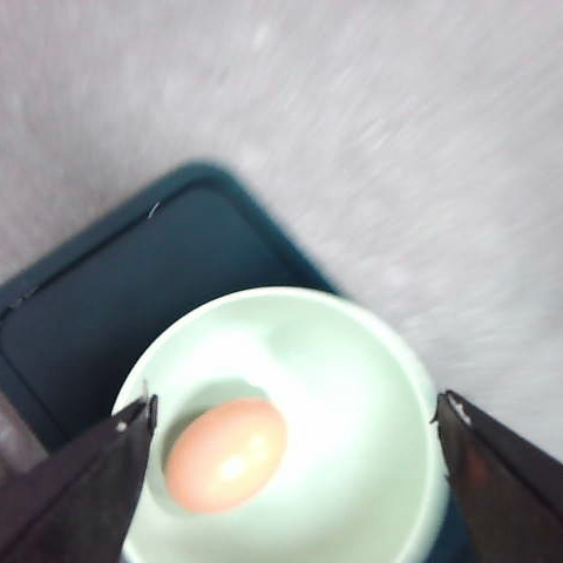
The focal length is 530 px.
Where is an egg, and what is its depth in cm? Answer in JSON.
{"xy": [229, 452], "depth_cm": 23.5}
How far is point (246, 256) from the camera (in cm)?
30.1
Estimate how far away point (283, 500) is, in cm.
26.4
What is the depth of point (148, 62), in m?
0.337
